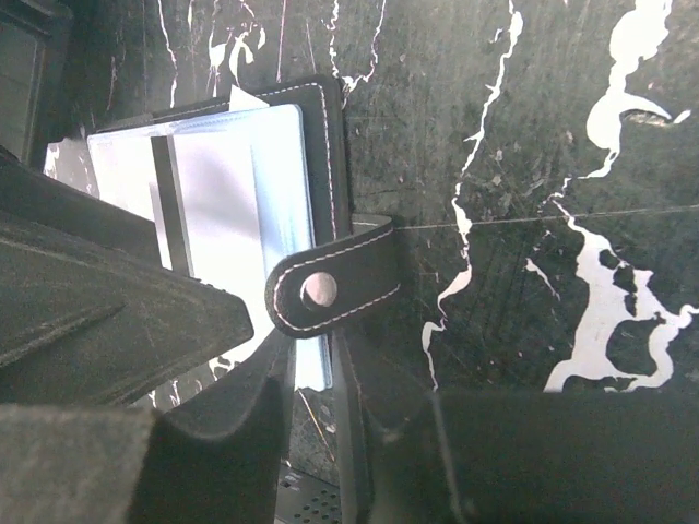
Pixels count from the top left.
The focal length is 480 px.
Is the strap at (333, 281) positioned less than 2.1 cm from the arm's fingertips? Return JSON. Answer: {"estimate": false}
